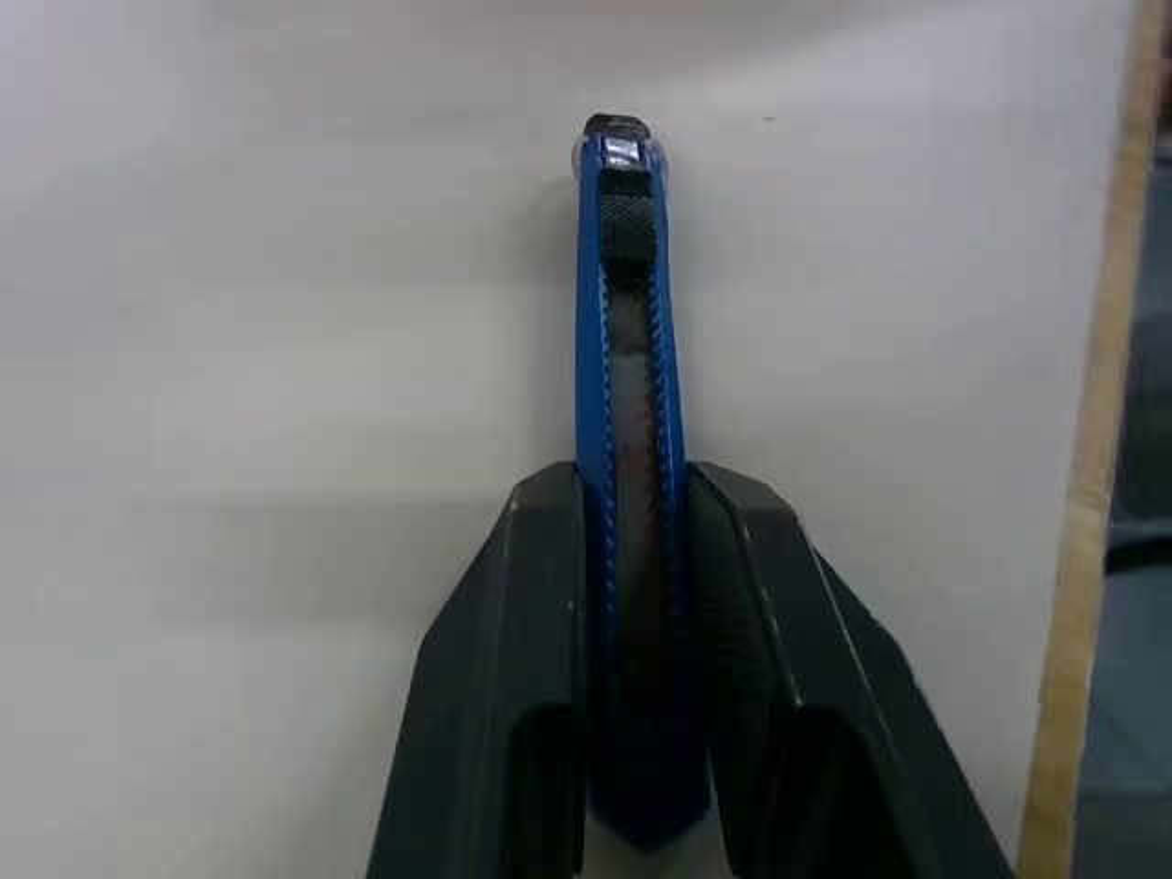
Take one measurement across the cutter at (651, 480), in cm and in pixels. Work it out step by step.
Real span ≈ 1.3 cm
Opposite edges: (583, 485), (688, 478)
Span in the image = √((688 - 583)² + (485 - 478)²) = 105 px
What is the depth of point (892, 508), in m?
0.10
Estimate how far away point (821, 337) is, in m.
0.12
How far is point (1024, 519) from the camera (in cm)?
10.4
